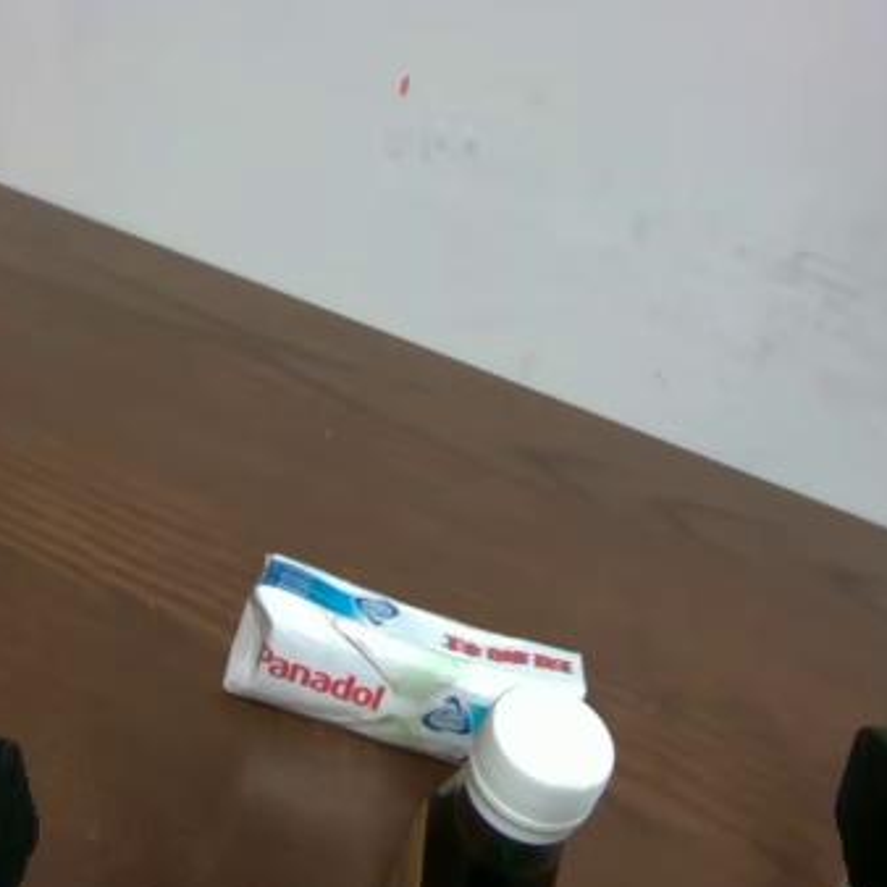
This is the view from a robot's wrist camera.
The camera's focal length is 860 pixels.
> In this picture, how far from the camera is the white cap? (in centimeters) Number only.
18.3
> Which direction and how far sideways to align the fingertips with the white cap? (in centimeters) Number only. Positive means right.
2.8
